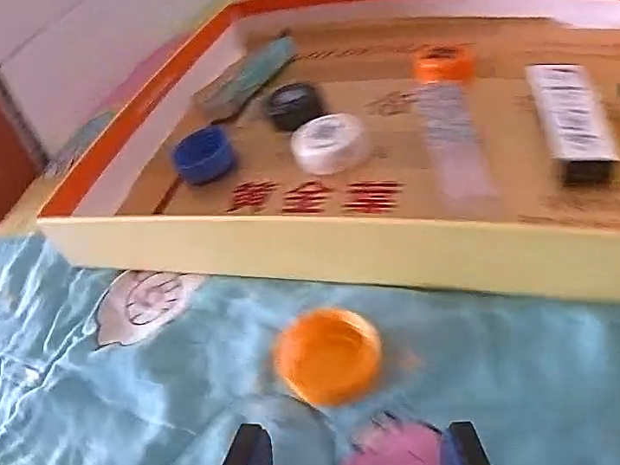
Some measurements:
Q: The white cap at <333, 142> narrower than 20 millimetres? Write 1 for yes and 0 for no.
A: 0
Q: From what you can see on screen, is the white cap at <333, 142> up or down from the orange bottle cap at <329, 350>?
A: up
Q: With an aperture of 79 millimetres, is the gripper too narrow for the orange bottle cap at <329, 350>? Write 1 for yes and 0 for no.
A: 0
